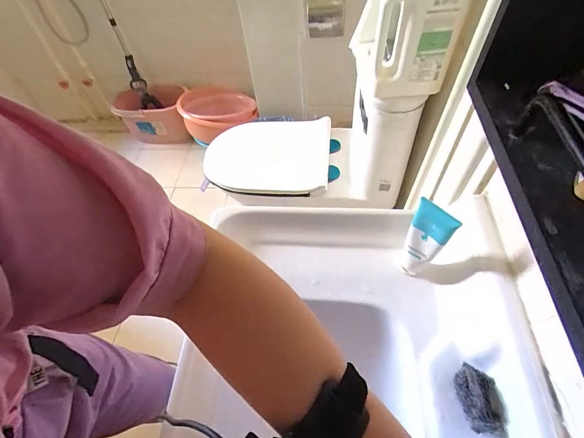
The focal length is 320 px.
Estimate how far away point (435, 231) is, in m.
0.463
